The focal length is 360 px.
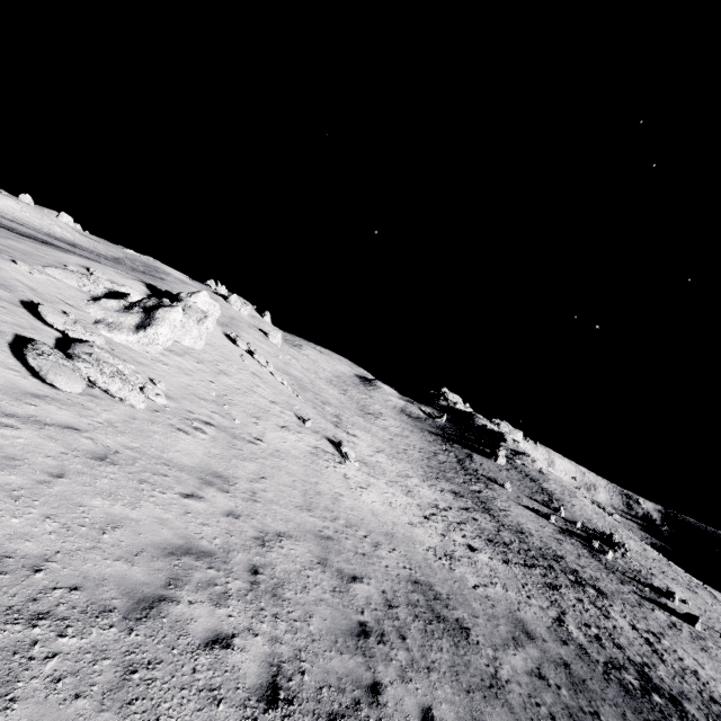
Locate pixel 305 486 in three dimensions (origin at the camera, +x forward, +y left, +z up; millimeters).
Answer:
(15234, 2309, -5308)

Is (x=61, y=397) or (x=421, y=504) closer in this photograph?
(x=61, y=397)

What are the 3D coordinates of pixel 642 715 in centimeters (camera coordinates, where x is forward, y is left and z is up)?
(1209, -947, -1192)

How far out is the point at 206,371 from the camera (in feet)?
63.8

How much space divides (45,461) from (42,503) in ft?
4.03

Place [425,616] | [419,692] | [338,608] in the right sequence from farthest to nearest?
[425,616], [338,608], [419,692]

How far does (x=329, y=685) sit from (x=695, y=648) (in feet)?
111

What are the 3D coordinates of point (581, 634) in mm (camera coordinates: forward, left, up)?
(17266, -10602, -13138)

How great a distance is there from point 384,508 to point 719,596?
68329 millimetres

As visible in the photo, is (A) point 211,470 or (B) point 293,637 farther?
(A) point 211,470

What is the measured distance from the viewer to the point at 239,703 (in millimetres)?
4633

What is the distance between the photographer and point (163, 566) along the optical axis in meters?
6.12

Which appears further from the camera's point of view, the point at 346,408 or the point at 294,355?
the point at 294,355

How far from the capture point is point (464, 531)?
25.4 m

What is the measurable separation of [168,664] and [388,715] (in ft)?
12.6

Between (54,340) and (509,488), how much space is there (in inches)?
2396

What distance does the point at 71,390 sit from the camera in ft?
29.1

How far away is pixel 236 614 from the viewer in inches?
240

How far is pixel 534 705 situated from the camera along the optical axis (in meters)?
9.20

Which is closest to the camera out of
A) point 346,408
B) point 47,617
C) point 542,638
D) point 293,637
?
point 47,617

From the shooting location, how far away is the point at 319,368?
260 ft

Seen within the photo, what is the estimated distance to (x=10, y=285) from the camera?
12.5 meters

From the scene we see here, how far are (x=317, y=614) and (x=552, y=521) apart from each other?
2087 inches
